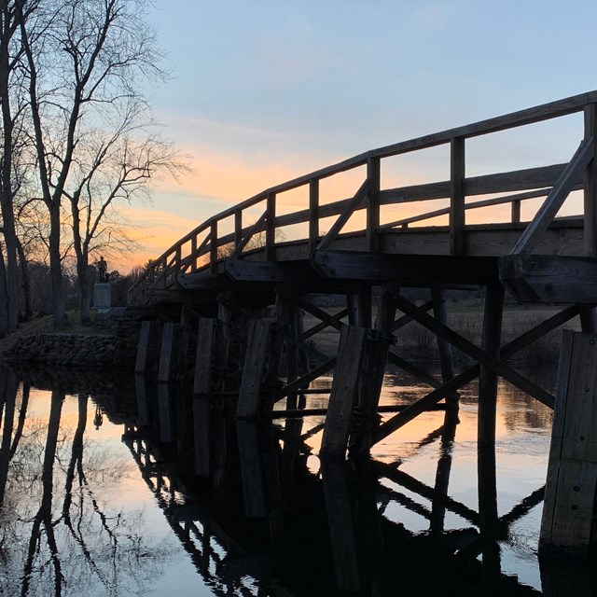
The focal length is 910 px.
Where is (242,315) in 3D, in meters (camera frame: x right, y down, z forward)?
(-1.03, 0.32, 16.97)

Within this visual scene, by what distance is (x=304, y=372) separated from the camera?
19.8m

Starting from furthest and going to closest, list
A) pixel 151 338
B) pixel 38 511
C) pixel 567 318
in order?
1. pixel 151 338
2. pixel 567 318
3. pixel 38 511

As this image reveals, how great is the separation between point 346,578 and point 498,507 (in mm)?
2466

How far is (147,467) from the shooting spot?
33.2 feet

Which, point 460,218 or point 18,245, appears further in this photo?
point 18,245

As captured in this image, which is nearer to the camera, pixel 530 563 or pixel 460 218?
pixel 530 563

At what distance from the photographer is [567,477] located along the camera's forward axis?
5945 mm

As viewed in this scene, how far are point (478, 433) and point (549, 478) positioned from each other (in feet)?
17.0

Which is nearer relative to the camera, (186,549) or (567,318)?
(186,549)

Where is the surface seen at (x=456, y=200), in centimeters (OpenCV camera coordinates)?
(149, -92, 859)

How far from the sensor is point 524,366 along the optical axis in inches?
982

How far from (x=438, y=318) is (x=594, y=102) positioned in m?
7.71

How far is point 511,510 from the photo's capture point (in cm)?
790

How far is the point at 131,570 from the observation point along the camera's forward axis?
603cm

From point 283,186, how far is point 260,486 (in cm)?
492

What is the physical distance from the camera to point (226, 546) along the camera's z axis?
6.75 meters

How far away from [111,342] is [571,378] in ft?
70.2

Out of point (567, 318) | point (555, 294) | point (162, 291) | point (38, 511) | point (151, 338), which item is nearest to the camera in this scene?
point (555, 294)

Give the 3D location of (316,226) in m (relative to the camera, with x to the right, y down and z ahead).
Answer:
(0.23, -0.90, 11.44)

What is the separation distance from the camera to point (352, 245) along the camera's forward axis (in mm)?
10828

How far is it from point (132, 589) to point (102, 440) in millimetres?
6659

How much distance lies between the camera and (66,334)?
28.1 metres
